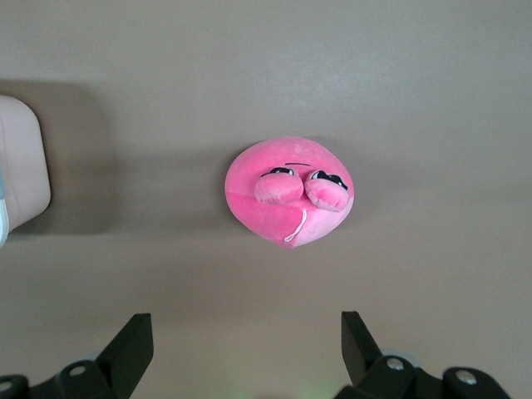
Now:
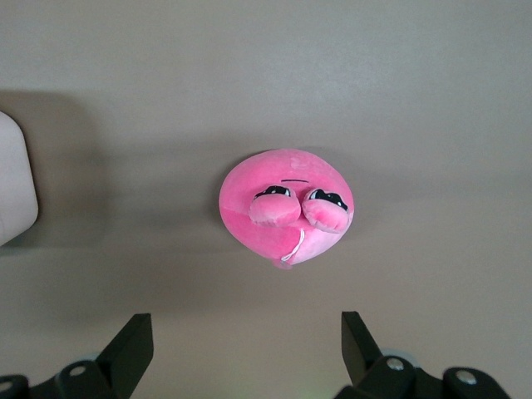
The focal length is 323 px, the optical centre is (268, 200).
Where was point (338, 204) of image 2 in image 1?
[339, 183]
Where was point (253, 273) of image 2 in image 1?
[256, 260]
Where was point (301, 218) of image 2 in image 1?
[303, 197]
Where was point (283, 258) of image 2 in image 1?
[285, 239]
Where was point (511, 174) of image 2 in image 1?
[505, 165]
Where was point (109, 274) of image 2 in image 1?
[116, 260]
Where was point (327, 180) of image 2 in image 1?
[329, 165]
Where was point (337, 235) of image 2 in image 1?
[338, 216]
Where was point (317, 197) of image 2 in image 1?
[318, 177]
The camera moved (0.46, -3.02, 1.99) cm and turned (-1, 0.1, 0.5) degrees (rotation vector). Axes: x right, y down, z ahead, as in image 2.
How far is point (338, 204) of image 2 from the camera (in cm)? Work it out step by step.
Same point in image 1: (339, 183)
Lens distortion: small
Corrected for the turn = (339, 183) rotated by (1, -0.1, -0.5) degrees = (338, 177)
Disparity in y = 177 - 204 = -27 px
Pixels from centre = 177 - 200 = -23 px
Depth = (focal length · move down - pixels from centre · move ahead) / disparity = (323 · (-3.02) - (-23) · 1.99) / (-27) = (-975.46 - (-45.77)) / (-27) = -929.69 / (-27) = 34.4 cm
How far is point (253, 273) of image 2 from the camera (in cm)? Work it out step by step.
Same point in image 1: (256, 260)
Lens distortion: small
Corrected for the turn = (256, 260) rotated by (1, -0.1, -0.5) degrees = (256, 254)
Disparity in y = 254 - 273 = -19 px
Pixels from centre = 254 - 200 = 54 px
Depth = (focal length · move down - pixels from centre · move ahead) / disparity = (323 · (-3.02) - 54 · 1.99) / (-19) = (-975.46 - 107.46) / (-19) = -1082.92 / (-19) = 57.0 cm
